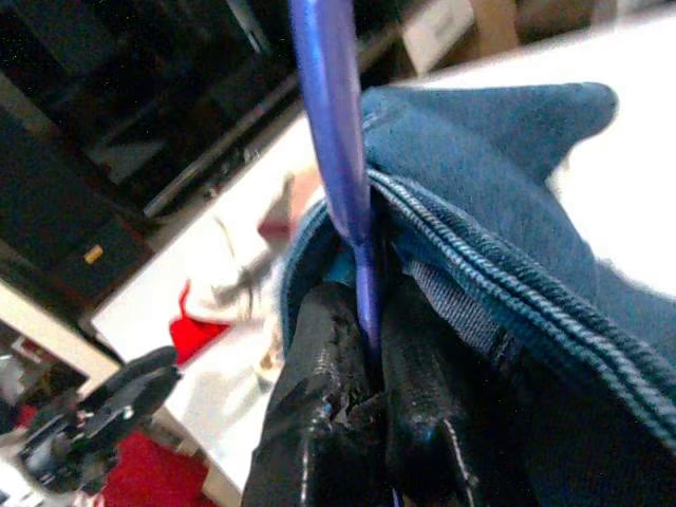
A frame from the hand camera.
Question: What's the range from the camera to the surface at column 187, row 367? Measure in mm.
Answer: ~463 mm.

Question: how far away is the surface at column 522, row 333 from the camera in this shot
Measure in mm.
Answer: ~62 mm.

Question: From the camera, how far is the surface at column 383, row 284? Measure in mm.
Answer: ~81 mm.

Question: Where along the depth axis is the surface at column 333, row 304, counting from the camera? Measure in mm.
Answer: ~78 mm.

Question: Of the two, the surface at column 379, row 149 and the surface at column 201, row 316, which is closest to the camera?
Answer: The surface at column 379, row 149.

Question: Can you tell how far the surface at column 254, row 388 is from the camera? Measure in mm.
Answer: ~396 mm.

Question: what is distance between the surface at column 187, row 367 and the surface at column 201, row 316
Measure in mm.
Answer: ~56 mm.

